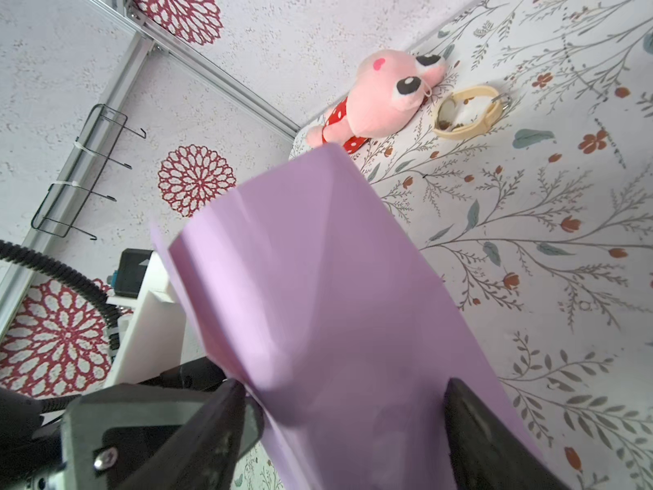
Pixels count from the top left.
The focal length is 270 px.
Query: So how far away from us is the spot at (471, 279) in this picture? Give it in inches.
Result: 9.0
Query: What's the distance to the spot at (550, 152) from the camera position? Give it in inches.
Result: 8.1
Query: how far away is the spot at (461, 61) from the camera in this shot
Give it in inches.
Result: 12.6
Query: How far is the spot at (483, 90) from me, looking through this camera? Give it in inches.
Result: 10.1
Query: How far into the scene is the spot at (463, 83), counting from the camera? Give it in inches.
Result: 12.0
